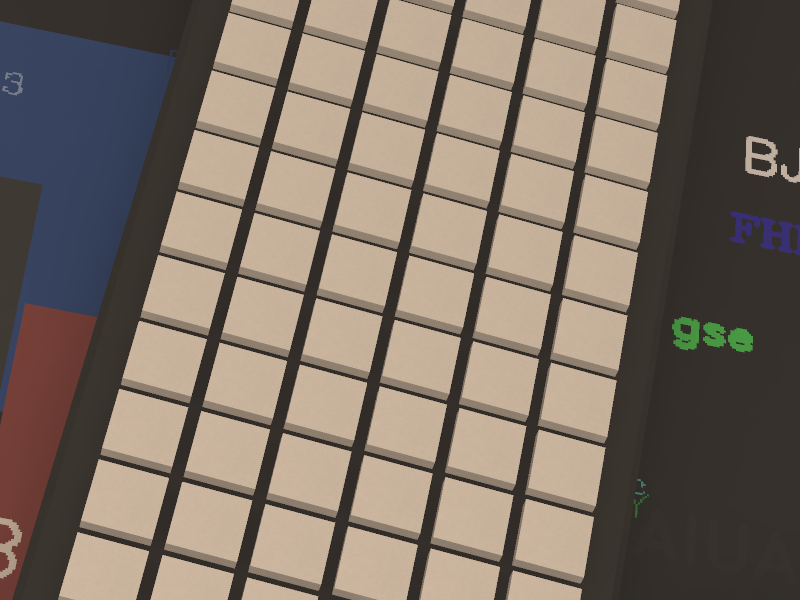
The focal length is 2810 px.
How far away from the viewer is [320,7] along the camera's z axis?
2.304ft

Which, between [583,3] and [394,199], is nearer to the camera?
[394,199]

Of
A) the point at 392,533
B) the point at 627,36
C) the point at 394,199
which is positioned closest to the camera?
the point at 392,533

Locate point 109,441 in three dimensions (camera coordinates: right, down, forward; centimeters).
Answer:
(-6.4, 3.1, 62.2)

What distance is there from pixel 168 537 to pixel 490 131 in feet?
0.468

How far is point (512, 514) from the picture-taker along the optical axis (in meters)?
0.636

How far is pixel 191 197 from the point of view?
66.2cm

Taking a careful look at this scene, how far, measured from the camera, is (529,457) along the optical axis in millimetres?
646

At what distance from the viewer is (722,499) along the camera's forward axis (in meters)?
0.667

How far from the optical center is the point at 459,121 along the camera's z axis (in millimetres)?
692

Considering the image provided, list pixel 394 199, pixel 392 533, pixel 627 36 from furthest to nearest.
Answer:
pixel 627 36 > pixel 394 199 > pixel 392 533

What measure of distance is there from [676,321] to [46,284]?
6.10 inches

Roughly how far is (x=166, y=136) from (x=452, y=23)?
0.278ft

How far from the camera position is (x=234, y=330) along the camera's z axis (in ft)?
2.115

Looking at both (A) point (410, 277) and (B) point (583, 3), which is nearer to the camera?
(A) point (410, 277)

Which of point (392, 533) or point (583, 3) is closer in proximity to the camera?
point (392, 533)

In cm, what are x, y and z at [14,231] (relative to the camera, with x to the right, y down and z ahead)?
(-9.2, -1.6, 66.7)

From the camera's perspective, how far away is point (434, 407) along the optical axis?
0.644m

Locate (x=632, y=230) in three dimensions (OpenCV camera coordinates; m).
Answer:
(0.057, -0.017, 0.684)

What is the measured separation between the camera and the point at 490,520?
2.070 feet

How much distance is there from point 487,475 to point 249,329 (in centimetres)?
6.4

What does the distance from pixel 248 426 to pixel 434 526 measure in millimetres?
47

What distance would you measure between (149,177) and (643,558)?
14.7 centimetres
